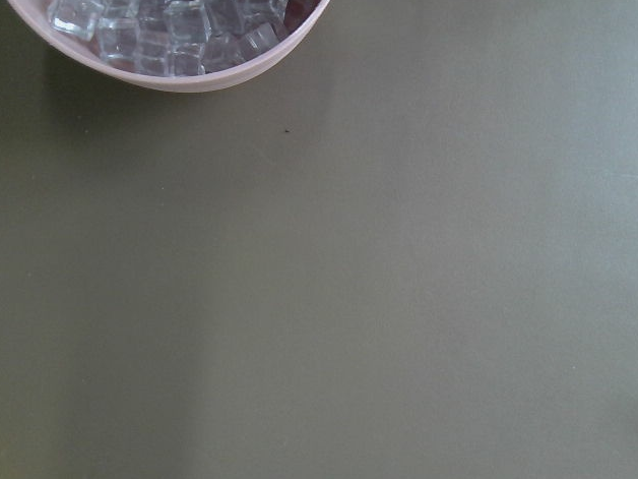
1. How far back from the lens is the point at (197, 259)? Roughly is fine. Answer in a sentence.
The estimated depth of the point at (197, 259) from the camera is 339 millimeters.
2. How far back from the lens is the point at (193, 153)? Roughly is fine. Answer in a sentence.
The estimated depth of the point at (193, 153) from the camera is 339 millimeters.
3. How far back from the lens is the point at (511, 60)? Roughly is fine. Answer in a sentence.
The estimated depth of the point at (511, 60) from the camera is 356 millimeters.
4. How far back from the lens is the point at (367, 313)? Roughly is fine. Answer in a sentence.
The estimated depth of the point at (367, 313) from the camera is 347 millimeters.
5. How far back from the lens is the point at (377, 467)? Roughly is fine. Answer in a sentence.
The estimated depth of the point at (377, 467) from the camera is 347 millimeters.
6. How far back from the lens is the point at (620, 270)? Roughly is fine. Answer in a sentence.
The estimated depth of the point at (620, 270) from the camera is 362 millimeters.
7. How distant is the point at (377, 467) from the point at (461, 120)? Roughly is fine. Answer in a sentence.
The point at (377, 467) lies at a distance from the point at (461, 120) of about 265 millimeters.
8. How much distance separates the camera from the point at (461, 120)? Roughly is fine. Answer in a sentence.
Judging by eye, the point at (461, 120) is 353 millimeters from the camera.
